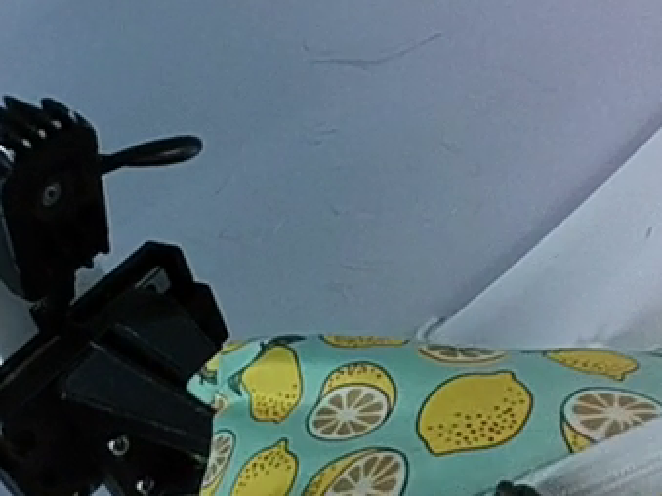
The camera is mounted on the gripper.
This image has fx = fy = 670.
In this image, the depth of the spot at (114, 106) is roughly 19.2 inches.
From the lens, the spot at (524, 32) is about 22.8 inches away.
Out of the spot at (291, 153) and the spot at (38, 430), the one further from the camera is the spot at (291, 153).
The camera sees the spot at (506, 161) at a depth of 25.0 inches.
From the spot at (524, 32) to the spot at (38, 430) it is 21.2 inches.
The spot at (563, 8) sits 23.0 inches from the camera.
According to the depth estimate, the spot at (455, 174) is 24.5 inches from the camera.
